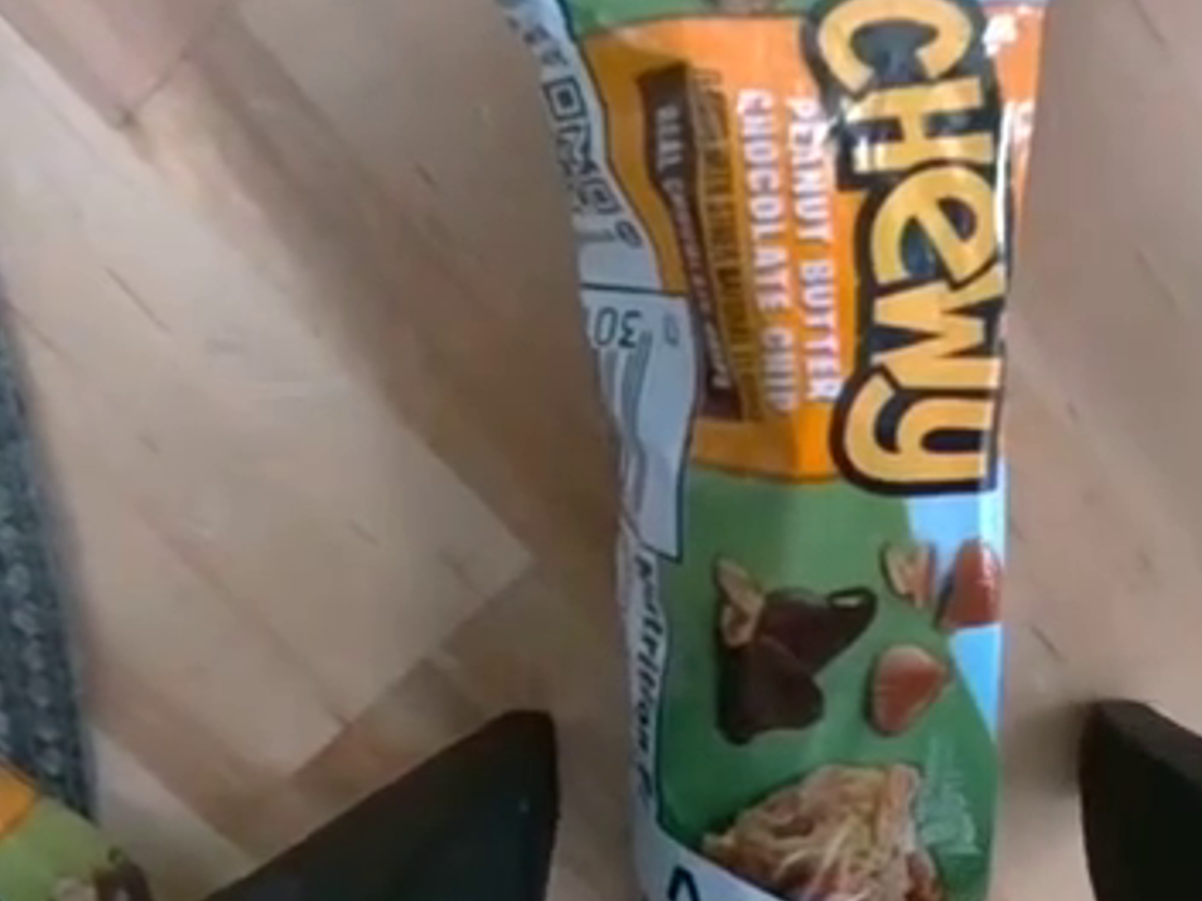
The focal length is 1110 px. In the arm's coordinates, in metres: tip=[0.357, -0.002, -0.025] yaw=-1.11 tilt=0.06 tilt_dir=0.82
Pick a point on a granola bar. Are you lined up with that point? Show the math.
Granola bar: at (814, 554)
Spot straight below the gripper: (813, 744)
Gap right in the image ~ -0.002 m
Gap up in the image ~ 0.029 m
Image right, in the arm's axes = (cos(yaw), sin(yaw)) = (cos(-1.11), sin(-1.11)) = (0.445, -0.896)
Image up, in the arm's axes = (-sin(yaw), cos(yaw)) = (0.896, 0.445)
Move = gap right * image right + gap up * image up = -0.002 * (0.445, -0.896) + 0.029 * (0.896, 0.445) = (0.025, 0.015) m
Goal = tip + move = (0.357, -0.002) + (0.025, 0.015) = (0.382, 0.013) m
Length of the move = sqrt(0.025**2 + 0.015**2) = 0.029 m
Lined up (within 0.02 m)? 0.029 >= 0.02, so no
